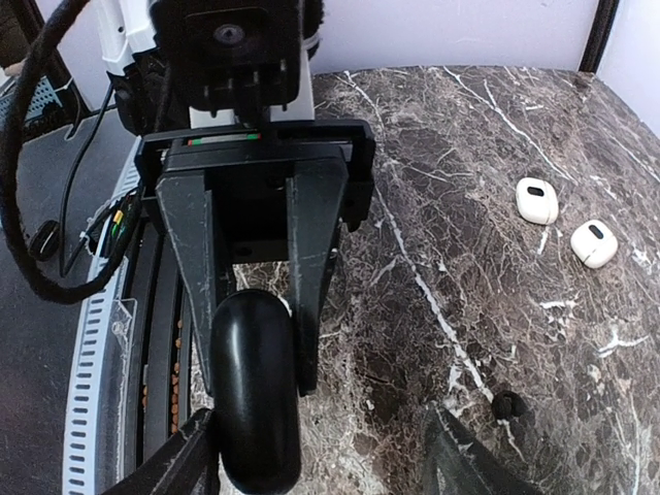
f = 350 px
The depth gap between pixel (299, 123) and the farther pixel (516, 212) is 181 millimetres.
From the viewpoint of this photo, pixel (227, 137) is 133 millimetres away.
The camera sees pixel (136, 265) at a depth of 321 millimetres.
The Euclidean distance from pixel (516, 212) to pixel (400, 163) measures 134 millimetres.
